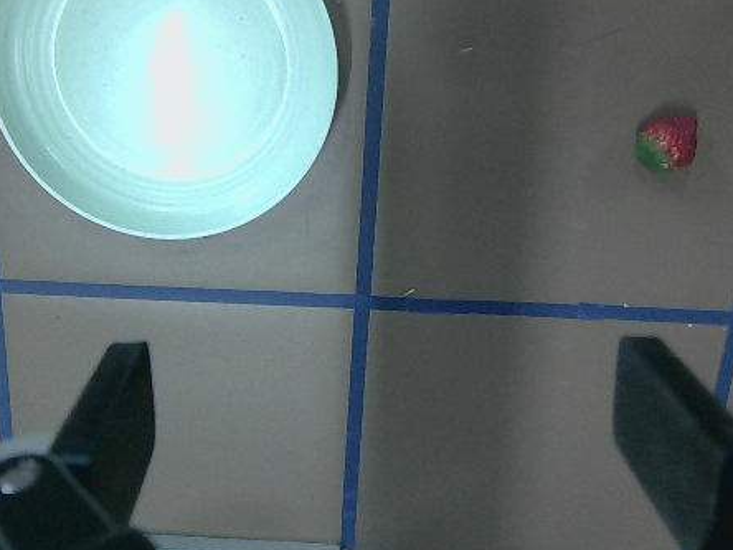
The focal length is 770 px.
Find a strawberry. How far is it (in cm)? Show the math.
Location: (667, 141)
Edges: (636, 143), (695, 143)
Size in pixels = 695 - 636 = 59 px
Real size ≈ 3.1 cm
Distance = focal length * real size / size in pixels = 770 * 3.1 / 59 = 40.5 cm
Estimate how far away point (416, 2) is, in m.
0.437
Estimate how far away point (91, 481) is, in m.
0.109
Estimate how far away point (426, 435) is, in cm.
52.1
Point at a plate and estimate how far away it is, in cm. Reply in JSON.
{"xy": [160, 70], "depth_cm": 44.6}
